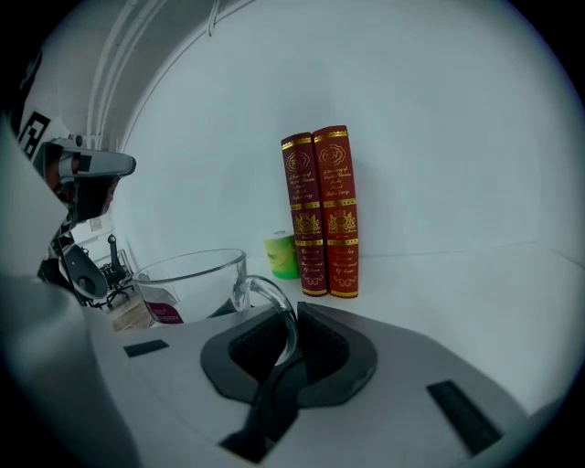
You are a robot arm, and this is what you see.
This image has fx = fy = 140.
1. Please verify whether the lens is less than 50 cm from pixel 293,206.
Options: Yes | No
Yes
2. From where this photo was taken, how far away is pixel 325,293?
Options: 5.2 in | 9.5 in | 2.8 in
9.5 in
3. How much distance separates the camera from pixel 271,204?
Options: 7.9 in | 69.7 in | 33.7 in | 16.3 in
16.3 in
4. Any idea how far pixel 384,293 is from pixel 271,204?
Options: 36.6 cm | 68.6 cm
36.6 cm
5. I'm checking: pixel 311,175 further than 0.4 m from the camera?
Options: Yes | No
No
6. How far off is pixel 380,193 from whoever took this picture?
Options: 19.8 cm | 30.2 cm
30.2 cm
